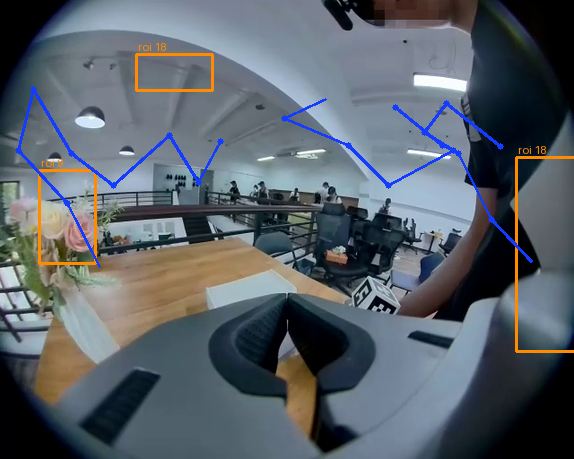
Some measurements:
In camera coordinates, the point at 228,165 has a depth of five hundred fifty-six centimetres.
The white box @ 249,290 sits forty centimetres from the camera.
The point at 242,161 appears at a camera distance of six hundred six centimetres.
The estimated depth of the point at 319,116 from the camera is one hundred sixty-eight centimetres.
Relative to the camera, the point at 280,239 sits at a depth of one hundred twenty-four centimetres.
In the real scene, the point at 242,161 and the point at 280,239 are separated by six hundred twenty-five centimetres, point to point.
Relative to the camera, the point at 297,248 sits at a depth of two hundred eight centimetres.
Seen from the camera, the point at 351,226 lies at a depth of two hundred eleven centimetres.
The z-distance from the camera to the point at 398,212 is four hundred forty-two centimetres.
